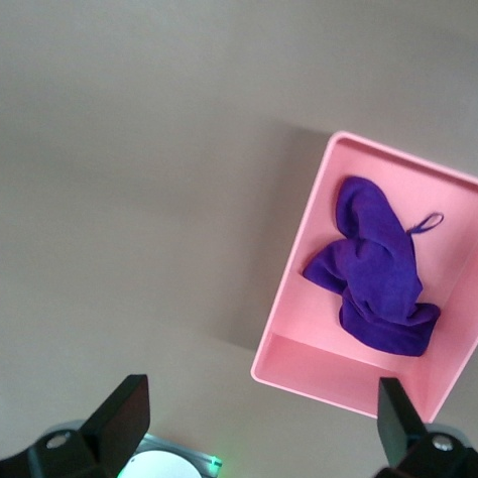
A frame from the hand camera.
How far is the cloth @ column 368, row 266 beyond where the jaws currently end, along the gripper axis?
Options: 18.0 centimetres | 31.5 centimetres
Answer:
31.5 centimetres
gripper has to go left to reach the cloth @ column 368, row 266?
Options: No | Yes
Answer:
No
